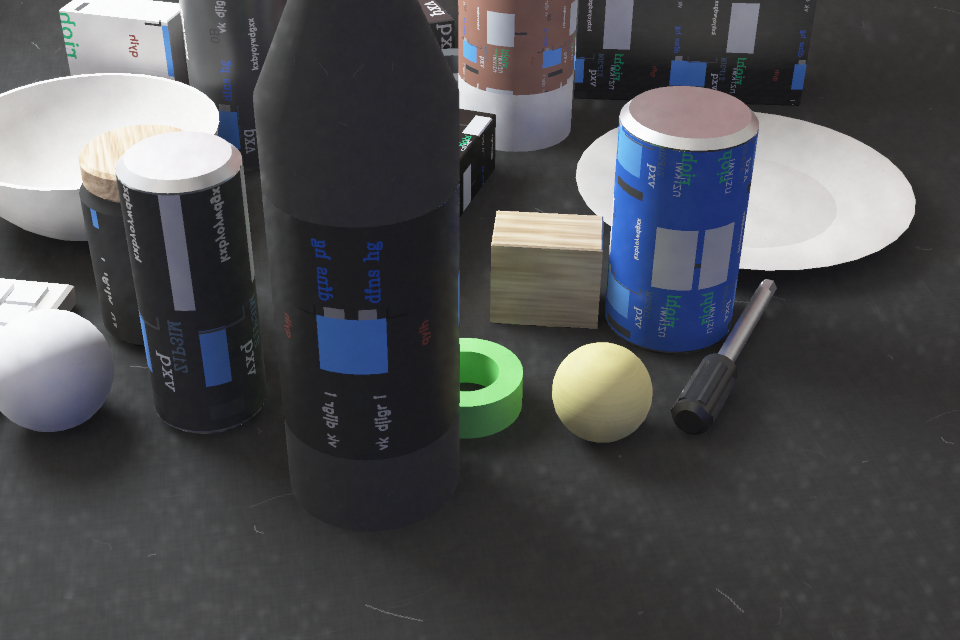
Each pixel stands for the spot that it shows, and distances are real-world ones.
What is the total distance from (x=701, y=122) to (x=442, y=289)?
176 mm

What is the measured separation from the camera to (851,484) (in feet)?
1.91

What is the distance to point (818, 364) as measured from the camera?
65.7 cm

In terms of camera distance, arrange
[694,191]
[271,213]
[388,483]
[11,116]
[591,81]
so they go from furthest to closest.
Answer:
[591,81]
[11,116]
[694,191]
[388,483]
[271,213]

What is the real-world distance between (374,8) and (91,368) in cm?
23.6

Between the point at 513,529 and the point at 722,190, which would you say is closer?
the point at 513,529

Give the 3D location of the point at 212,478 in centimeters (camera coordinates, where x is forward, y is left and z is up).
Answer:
(58.2, 12.0, -7.1)

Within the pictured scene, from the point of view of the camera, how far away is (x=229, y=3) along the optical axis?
2.479 feet

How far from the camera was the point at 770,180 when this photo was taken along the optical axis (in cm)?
81.0

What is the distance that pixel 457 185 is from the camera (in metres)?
0.49

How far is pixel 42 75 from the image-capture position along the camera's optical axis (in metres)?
0.94

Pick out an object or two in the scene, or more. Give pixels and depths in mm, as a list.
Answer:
- can (678,217): 613 mm

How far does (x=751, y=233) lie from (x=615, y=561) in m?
0.28

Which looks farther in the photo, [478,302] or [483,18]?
[483,18]

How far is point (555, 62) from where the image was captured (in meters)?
0.82

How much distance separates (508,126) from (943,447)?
35.7cm

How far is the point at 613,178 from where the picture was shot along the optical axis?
2.608 ft

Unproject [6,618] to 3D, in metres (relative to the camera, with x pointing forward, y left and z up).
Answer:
(0.512, 0.187, -0.118)
